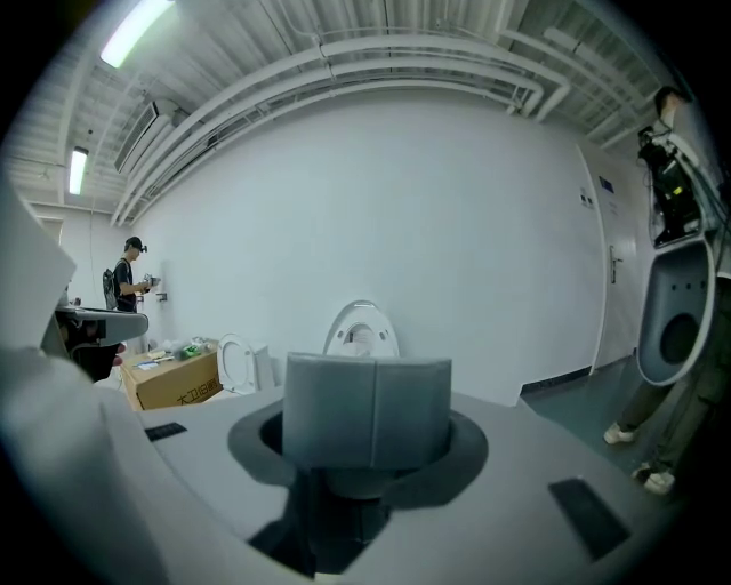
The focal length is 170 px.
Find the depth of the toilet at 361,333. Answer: It's about 95.2 cm away.
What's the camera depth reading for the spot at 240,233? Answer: Maybe 113.4 cm.
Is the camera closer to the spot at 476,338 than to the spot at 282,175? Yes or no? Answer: Yes
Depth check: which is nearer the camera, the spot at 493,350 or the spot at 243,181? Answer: The spot at 493,350 is in front.
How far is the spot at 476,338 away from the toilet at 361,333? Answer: approx 69.8 cm
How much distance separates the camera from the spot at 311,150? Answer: The spot at 311,150 sits about 100.8 cm away.
